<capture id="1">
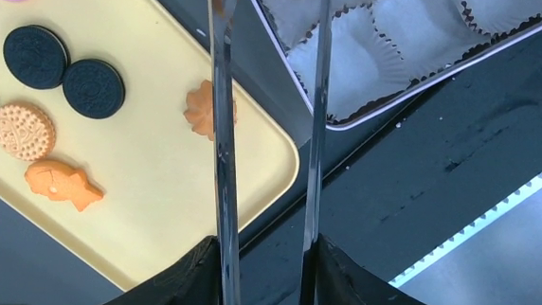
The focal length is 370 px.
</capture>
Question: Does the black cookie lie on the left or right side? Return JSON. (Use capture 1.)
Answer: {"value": "left"}

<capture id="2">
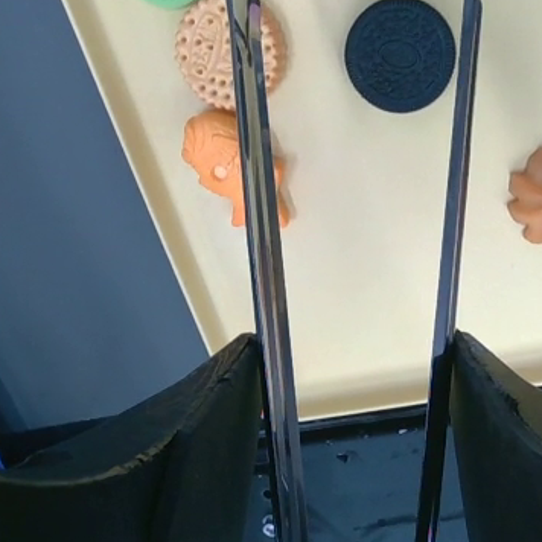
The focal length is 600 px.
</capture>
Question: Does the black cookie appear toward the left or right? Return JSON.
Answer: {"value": "right"}

